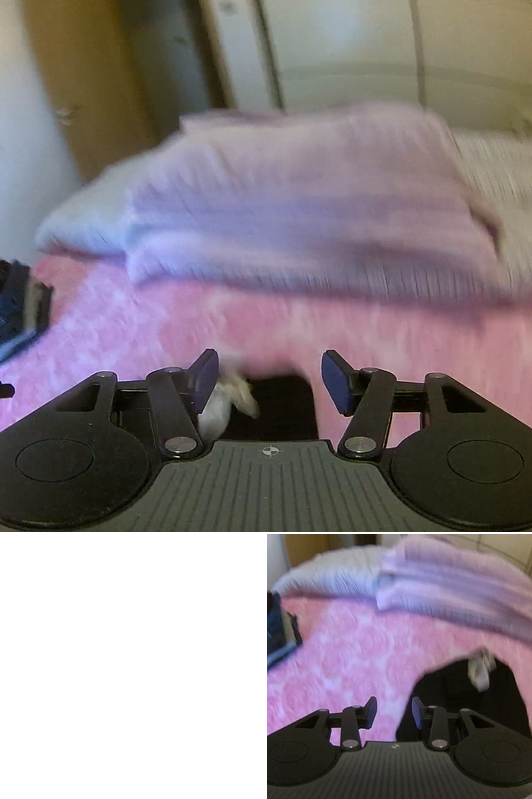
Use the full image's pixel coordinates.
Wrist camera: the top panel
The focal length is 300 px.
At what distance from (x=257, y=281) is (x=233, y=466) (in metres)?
0.498

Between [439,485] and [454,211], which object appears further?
[454,211]

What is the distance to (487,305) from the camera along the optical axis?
15.77 inches

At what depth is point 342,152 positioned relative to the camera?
0.395m

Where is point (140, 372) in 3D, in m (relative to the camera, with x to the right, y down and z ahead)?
(-0.204, 0.170, 0.451)

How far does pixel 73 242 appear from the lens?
83.2 cm

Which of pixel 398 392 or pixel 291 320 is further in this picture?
pixel 291 320

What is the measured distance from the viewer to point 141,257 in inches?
25.31

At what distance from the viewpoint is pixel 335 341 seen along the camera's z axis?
1.396 feet

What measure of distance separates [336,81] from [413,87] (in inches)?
17.07

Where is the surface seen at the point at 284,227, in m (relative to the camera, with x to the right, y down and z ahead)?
(0.029, -0.062, 0.485)

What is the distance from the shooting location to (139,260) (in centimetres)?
64.7

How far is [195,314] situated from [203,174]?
9.57 inches

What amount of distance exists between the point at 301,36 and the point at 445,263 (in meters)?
1.643

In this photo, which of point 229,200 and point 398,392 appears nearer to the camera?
point 398,392

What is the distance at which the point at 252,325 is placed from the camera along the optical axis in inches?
18.93

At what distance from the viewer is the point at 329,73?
149.0 centimetres
